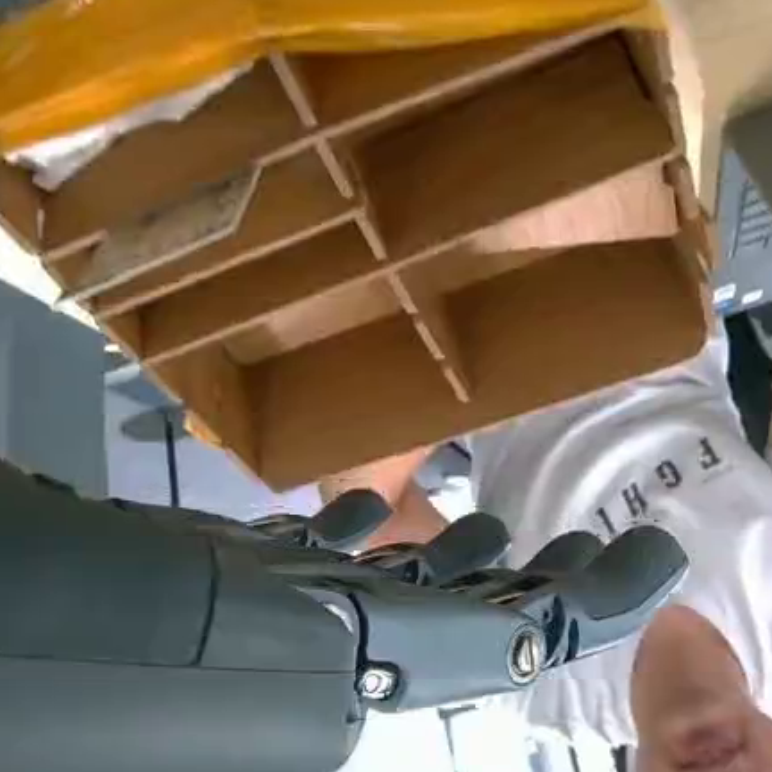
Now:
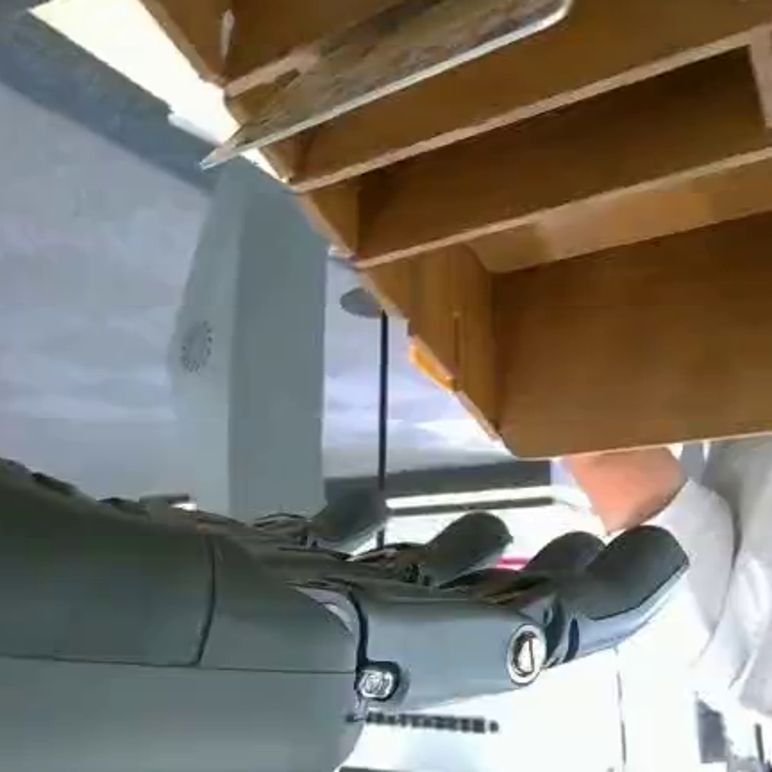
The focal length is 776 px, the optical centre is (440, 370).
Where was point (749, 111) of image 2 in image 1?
[369, 251]
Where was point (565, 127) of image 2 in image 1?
[268, 265]
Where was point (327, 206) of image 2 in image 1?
[118, 325]
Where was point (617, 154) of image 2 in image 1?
[300, 279]
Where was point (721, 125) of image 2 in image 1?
[354, 259]
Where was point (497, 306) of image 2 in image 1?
[248, 388]
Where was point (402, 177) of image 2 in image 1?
[167, 303]
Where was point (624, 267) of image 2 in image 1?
[333, 349]
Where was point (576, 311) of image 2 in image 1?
[305, 384]
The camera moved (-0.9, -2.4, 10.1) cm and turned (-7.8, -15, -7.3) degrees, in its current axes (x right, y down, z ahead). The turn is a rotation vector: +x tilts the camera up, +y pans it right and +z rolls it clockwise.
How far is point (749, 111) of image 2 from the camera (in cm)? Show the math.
Same point in image 1: (369, 251)
Lens distortion: small
With the camera's turn undone = (369, 251) rotated by (7.8, 15, 7.3) degrees = (598, 142)
Parallax in x = 598 − 749 = -151 px
Pixels from centre = 598 − 440 = 158 px
Depth = (focal length × move right − pixels from centre × move ahead) ÷ parallax = (776 × (-0.9) − 158 × 10.1) ÷ (-151) = (-698.4 − 1595.8) ÷ (-151) = -2294.2 ÷ (-151) = 15.2 cm
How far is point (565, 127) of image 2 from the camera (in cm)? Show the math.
Same point in image 1: (268, 265)
Lens distortion: small
With the camera's turn undone = (268, 265) rotated by (7.8, 15, 7.3) degrees = (493, 149)
Parallax in x = 493 − 565 = -72 px
Pixels from centre = 493 − 440 = 53 px
Depth = (focal length × move right − pixels from centre × move ahead) ÷ parallax = (776 × (-0.9) − 53 × 10.1) ÷ (-72) = (-698.4 − 535.3) ÷ (-72) = -1233.7 ÷ (-72) = 17.1 cm
